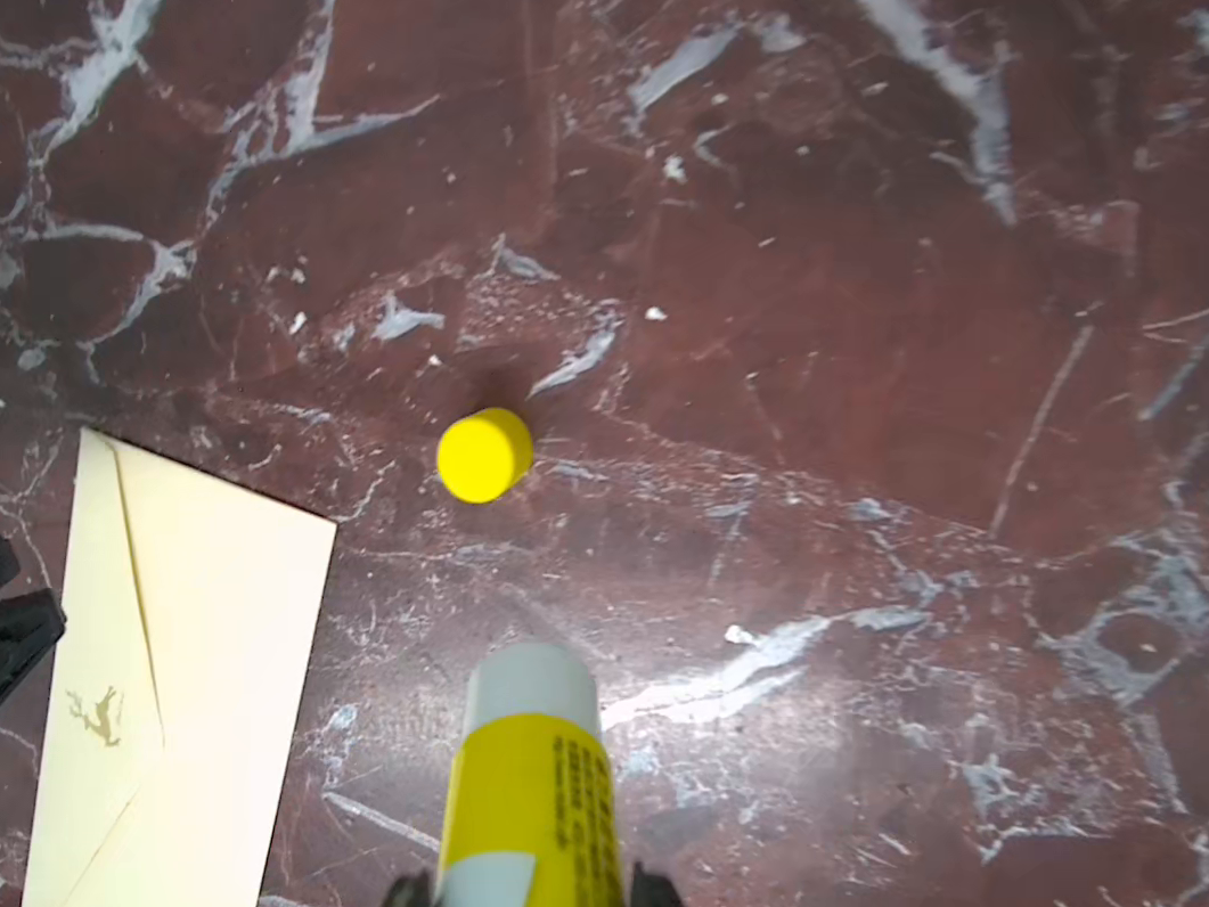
What gripper opening do I need for the yellow cap (m)? Answer: 0.030
Guess how far the yellow cap is from the lens. Give it in m. Answer: 0.233
how far is the tan paper envelope at pixel <196, 565> from the yellow cap at pixel <485, 451> in real life
Give it in m. Answer: 0.144
